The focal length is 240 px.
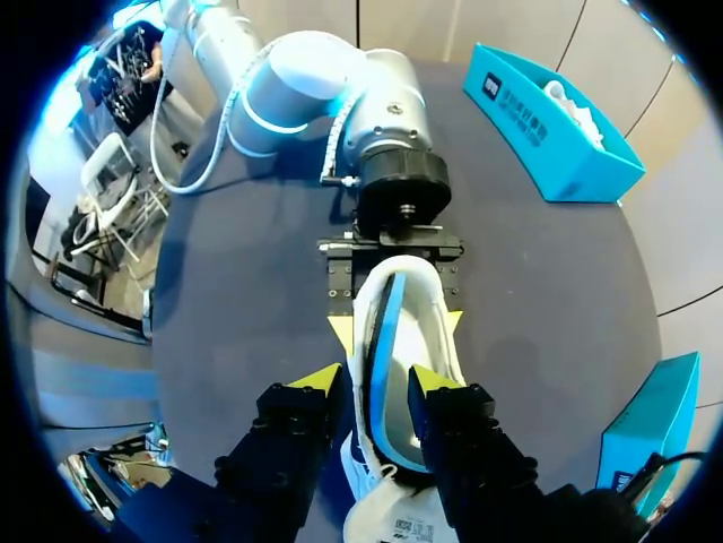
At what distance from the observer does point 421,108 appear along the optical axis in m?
0.216

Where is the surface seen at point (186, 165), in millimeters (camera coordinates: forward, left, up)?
(326, 387, 228)

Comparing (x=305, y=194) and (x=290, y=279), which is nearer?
(x=290, y=279)

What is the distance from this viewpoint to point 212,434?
0.189 meters

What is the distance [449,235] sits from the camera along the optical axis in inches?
8.24

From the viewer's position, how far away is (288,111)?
0.195 m

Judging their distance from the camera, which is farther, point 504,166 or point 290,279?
point 504,166

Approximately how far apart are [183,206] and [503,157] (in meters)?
0.561

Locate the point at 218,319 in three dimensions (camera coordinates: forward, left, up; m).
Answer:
(0.237, 0.191, -0.050)

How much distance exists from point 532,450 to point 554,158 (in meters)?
0.418

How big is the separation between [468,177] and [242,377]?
0.400 meters

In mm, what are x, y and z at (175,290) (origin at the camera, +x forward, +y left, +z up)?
(246, 285, -17)

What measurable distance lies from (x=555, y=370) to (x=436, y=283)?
23.9 centimetres

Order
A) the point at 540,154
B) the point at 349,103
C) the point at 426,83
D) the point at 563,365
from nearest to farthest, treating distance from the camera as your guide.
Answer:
the point at 349,103 → the point at 563,365 → the point at 540,154 → the point at 426,83

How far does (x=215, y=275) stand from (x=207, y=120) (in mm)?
464

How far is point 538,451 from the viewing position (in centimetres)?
19.0

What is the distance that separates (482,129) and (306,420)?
0.503 meters

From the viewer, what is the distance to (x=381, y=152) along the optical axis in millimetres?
147

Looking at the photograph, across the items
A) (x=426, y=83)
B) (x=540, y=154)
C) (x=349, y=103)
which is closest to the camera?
(x=349, y=103)

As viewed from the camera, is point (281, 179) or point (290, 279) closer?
point (290, 279)

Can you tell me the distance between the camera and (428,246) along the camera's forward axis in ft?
0.672

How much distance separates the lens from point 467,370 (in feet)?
0.752

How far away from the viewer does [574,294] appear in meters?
0.260
